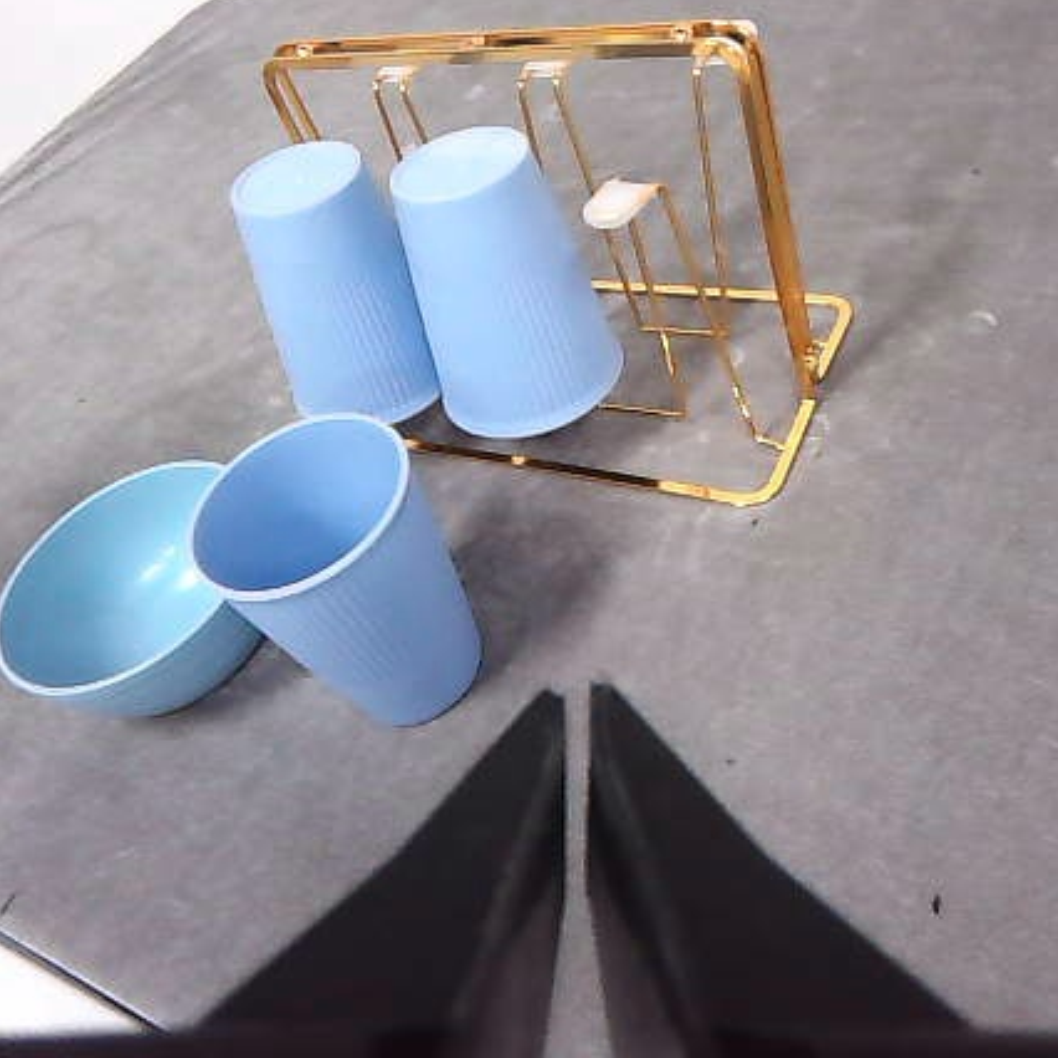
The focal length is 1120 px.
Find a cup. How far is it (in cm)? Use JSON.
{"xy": [341, 569], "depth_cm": 35.6}
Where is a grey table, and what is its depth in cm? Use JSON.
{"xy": [1049, 540], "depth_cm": 40.8}
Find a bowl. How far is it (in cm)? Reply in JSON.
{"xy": [117, 592], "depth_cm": 51.3}
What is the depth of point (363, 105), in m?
0.83
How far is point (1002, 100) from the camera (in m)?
0.59
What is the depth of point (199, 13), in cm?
108.7
